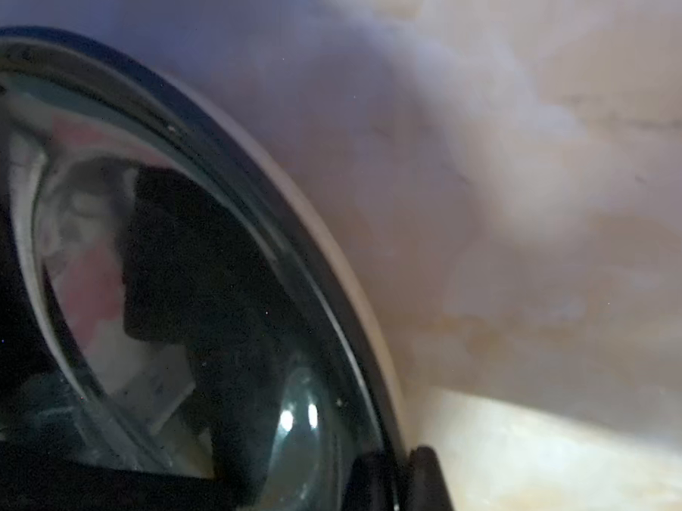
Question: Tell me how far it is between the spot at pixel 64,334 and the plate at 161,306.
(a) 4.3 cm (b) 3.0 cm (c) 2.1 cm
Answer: a

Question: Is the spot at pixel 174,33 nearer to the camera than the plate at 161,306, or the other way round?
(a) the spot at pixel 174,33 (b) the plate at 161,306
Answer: a

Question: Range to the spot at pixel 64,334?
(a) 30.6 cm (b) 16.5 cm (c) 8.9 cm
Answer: b

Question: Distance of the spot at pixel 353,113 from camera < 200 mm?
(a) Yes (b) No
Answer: a

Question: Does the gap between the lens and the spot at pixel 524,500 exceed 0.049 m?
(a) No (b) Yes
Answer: b

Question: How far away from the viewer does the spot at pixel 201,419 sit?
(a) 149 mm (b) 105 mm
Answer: a

